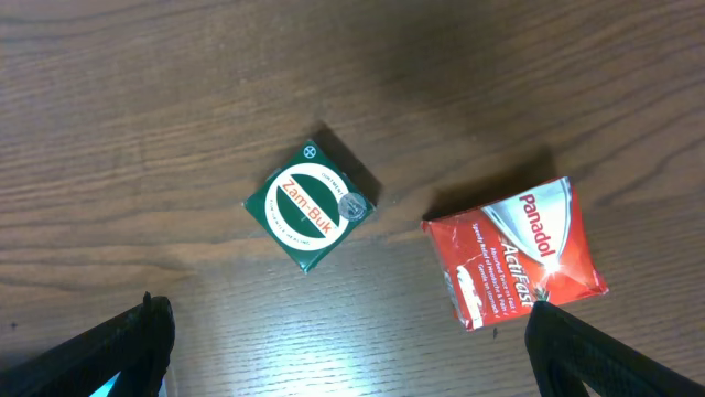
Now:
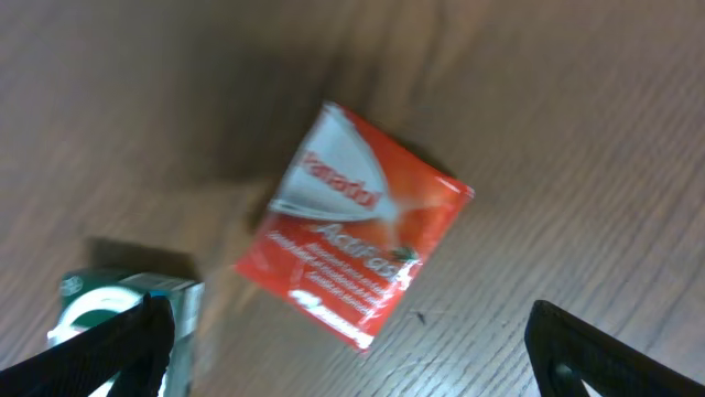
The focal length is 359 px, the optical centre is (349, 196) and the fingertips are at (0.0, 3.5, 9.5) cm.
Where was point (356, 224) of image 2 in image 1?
[527, 258]
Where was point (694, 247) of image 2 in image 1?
out of view
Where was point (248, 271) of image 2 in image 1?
[437, 232]
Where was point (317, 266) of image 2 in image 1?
[486, 263]
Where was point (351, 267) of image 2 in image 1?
[505, 279]
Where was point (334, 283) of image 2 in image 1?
[488, 280]
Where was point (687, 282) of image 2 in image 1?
out of view
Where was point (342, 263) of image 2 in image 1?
[501, 272]
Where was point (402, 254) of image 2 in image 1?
[540, 294]
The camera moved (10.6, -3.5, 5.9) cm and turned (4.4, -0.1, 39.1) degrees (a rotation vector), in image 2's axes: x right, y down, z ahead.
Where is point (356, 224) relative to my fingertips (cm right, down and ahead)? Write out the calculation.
In image 1: (527, 258)
Lens distortion: small
With the camera's turn undone = (527, 258) rotated by (-4.4, 0.1, -39.1) degrees = (536, 157)
Parallax in x = 536 − 356 = 180 px
Pixels from centre = 536 − 349 = 187 px
Depth = (focal length × move right − pixels from centre × move ahead) ÷ parallax = (359 × 10.6 − 187 × 5.9) ÷ 180 = (3805.4 − 1103.3) ÷ 180 = 2702.1 ÷ 180 = 15.0 cm
Right of the camera = (x − centre x) × depth ÷ focal length = (356 − 349) × 15.0 ÷ 359 = 0.3 cm
Down from the camera = (y − centre y) × depth ÷ focal length = (224 − 196) × 15.0 ÷ 359 = 1.2 cm
Offset = (right, down, depth) − fingertips = (0.3, 1.2, 15.0) − (0.0, 3.5, 9.5) = (0.3, -2.3, 5.5) cm
Between the fingers? no
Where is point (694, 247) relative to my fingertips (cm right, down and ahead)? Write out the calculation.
In image 1: out of view, so can't triangulate
Estimated depth ≈ 16.4 cm
Right of the camera ≈ 16.0 cm
Down from the camera ≈ 2.3 cm
Offset = (right, down, depth) − fingertips = (16.0, 2.3, 16.4) − (0.0, 3.5, 9.5) = (16.0, -1.2, 6.9) cm
Between the fingers? no
